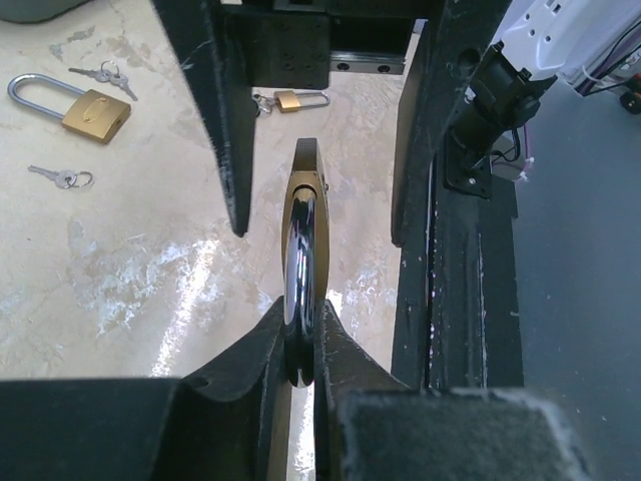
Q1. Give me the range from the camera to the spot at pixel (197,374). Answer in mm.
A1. 80

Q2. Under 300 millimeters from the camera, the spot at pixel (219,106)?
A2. Yep

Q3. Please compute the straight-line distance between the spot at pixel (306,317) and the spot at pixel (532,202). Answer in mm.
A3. 546

